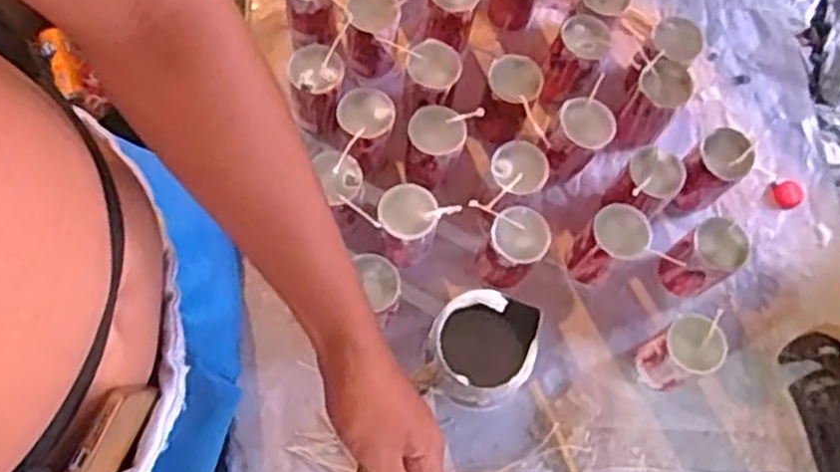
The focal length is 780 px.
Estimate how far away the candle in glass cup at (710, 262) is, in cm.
72.6
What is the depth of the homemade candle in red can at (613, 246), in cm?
72.3
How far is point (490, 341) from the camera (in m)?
0.630
